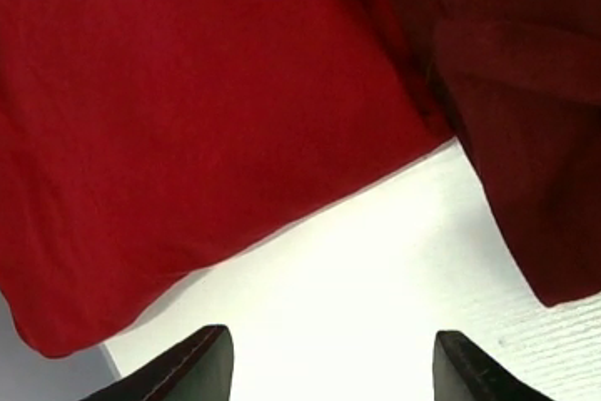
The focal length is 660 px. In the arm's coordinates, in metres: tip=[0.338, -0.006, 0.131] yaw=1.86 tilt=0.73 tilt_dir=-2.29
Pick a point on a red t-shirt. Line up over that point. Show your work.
Red t-shirt: at (131, 74)
Going straight down, the gripper lands at: (473, 235)
Error right in the image ≈ -0.126 m
Error up in the image ≈ 0.059 m
Image right, in the arm's axes = (cos(yaw), sin(yaw)) = (cos(1.86), sin(1.86)) = (-0.285, 0.958)
Image up, in the arm's axes = (-sin(yaw), cos(yaw)) = (-0.958, -0.285)
Move = error right * image right + error up * image up = -0.126 * (-0.285, 0.958) + 0.059 * (-0.958, -0.285) = (-0.021, -0.138) m
Goal = tip + move = (0.338, -0.006) + (-0.021, -0.138) = (0.317, -0.144) m
Distance to move = sqrt((-0.021)^2 + (-0.138)^2) = 0.140 m
Lined up already (within 0.02 m)? 0.140 >= 0.02, so no
